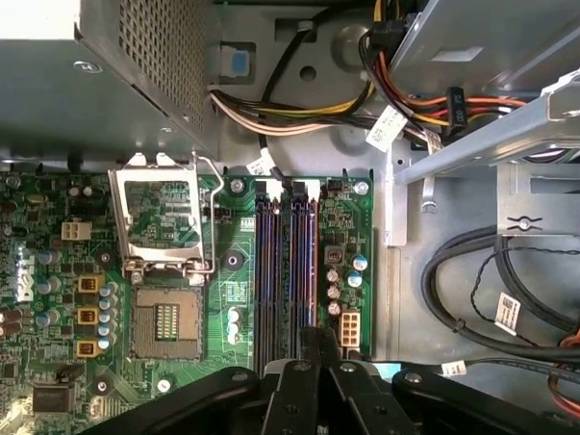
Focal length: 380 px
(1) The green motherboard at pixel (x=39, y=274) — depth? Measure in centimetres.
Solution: The green motherboard at pixel (x=39, y=274) sits about 22.0 centimetres away.
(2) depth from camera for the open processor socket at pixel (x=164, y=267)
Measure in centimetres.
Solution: About 21.3 centimetres.
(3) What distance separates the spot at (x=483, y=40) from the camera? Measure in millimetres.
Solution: It's 153 millimetres away.
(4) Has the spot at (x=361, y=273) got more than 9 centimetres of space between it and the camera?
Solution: Yes
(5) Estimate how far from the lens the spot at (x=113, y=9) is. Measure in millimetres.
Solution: I'd say 95 millimetres.
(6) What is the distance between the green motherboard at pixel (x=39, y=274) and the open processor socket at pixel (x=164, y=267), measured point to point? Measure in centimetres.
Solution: The distance is about 7.7 centimetres.
